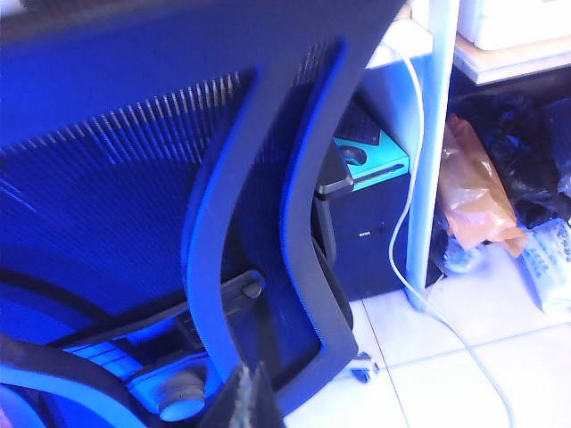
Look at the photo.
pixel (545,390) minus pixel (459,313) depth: -153 millimeters
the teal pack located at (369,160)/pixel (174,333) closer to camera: Pixel (174,333)
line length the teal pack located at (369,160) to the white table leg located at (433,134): 153 millimeters
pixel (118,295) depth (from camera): 400 millimeters
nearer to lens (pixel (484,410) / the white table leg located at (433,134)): The white table leg located at (433,134)
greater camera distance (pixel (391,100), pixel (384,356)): Pixel (384,356)
